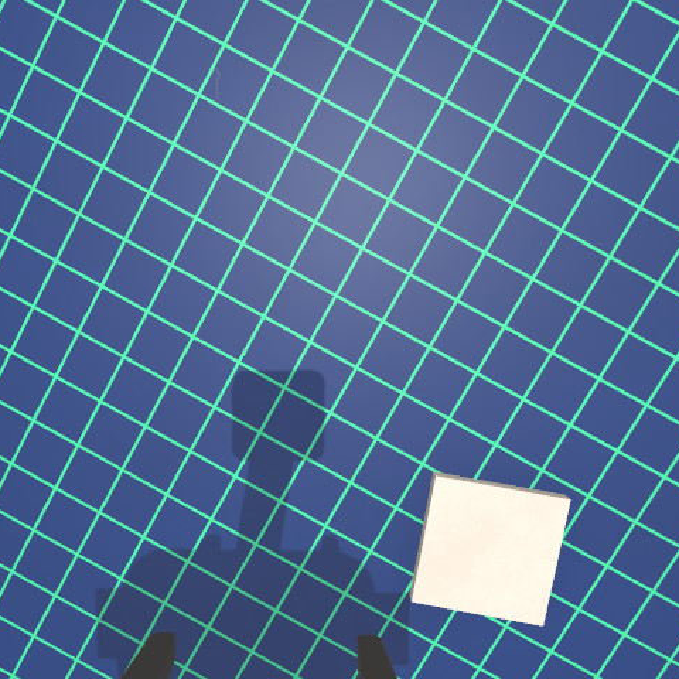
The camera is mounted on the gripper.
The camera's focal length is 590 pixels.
Relative to where the gripper currently aims, the spot at pixel (191, 251) lies 0.036m to the left and 0.087m up.
In this camera frame, the fingers aim at the spot at pixel (608, 6) once they move up.
In the wrist camera image, pointing straight at the spot at pixel (538, 234) requires the gripper to move up.
The distance from the fingertips to the tile is 0.128m.
The camera is separated from the spot at pixel (538, 234) by 0.214m.
In the left-right direction, the spot at pixel (608, 6) is displaced from the claw by 0.112m to the right.
Centering the tool tip on the spot at pixel (538, 234) calls for a sideways translation of 0.090m to the right.
